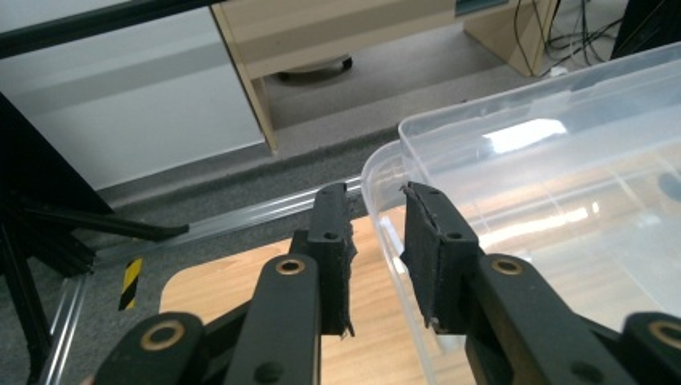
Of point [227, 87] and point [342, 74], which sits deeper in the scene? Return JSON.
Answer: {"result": "point [342, 74]"}
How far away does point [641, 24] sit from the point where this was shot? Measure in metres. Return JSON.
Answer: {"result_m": 1.11}
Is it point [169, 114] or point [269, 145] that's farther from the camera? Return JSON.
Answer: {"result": "point [269, 145]"}
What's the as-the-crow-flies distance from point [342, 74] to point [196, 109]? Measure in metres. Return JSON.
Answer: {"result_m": 0.82}
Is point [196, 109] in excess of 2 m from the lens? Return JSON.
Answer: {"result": false}
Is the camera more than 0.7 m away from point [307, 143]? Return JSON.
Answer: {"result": true}
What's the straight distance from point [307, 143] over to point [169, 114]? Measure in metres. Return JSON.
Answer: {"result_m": 0.53}
